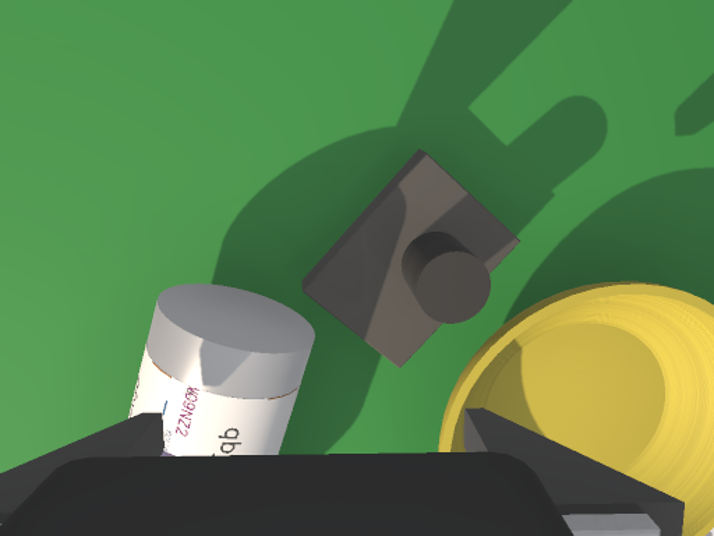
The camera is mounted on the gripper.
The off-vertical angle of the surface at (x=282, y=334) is 0 degrees.
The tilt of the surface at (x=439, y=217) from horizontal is 0 degrees.
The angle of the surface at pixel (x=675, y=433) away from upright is 56 degrees.
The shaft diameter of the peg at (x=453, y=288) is 2.3 centimetres.
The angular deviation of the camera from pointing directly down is 17 degrees.
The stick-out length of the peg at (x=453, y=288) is 2.6 centimetres.
